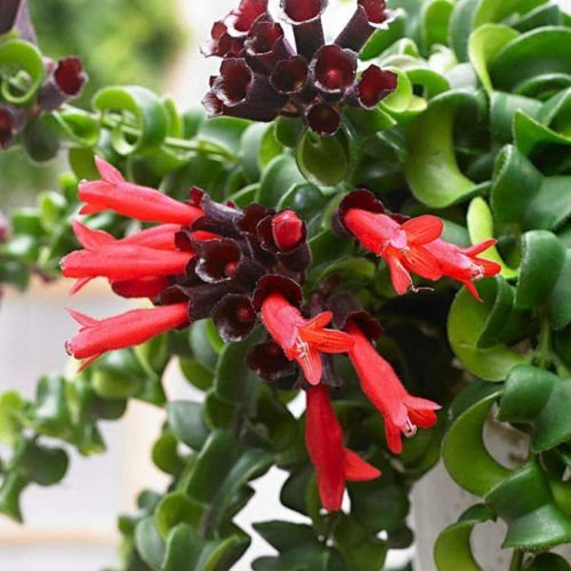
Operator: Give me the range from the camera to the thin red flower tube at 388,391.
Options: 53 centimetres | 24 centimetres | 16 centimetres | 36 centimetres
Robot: 53 centimetres
